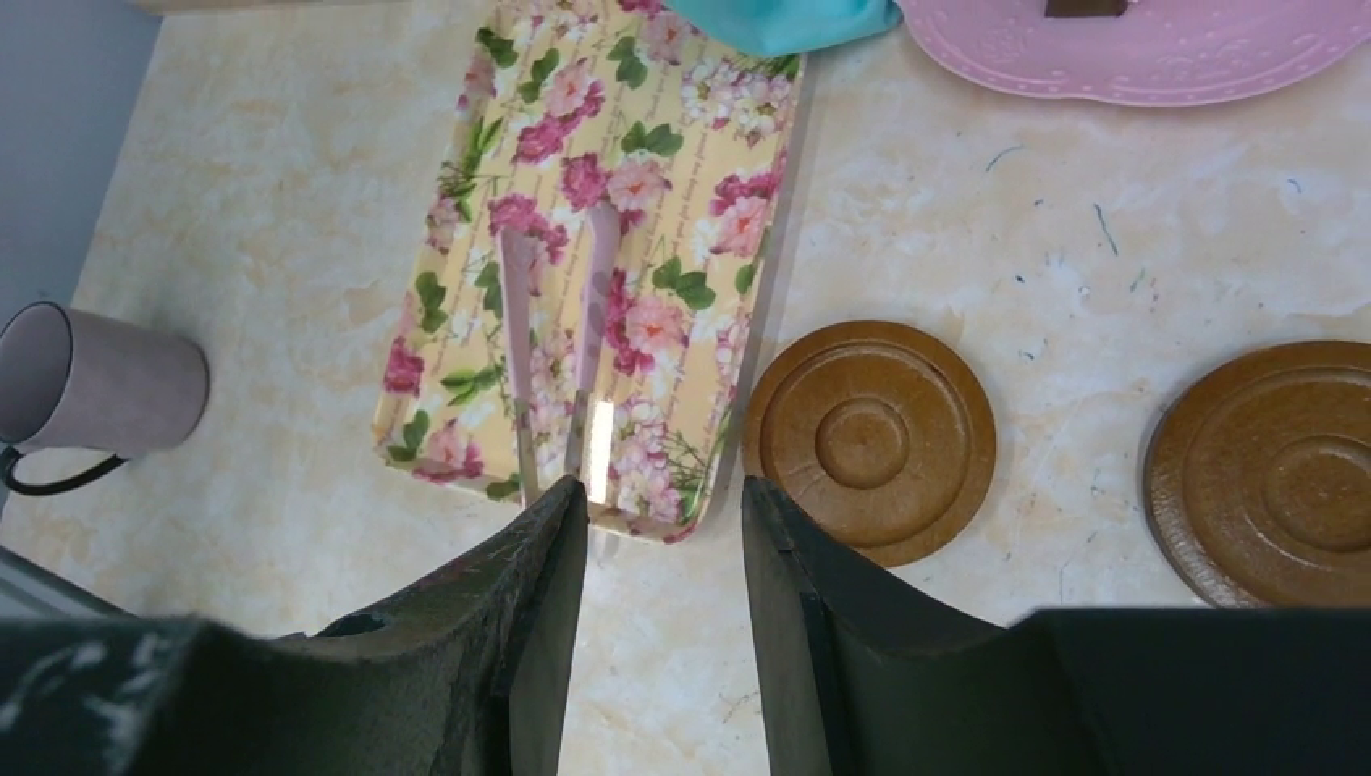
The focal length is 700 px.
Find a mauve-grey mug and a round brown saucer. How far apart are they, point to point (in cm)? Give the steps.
Mauve-grey mug: at (102, 379), depth ≈ 42.2 cm
Round brown saucer: at (869, 435), depth ≈ 30.9 cm
Difference in the image plane ≈ 43.9 cm
Depth difference = 42.2 - 30.9 = 11.3 cm
Distance = √(difference in the image plane² + depth difference²) = √(43.9² + 11.3²) = 45.3 cm
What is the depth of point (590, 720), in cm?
34.1
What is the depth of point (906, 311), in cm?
31.9
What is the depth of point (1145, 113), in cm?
29.5
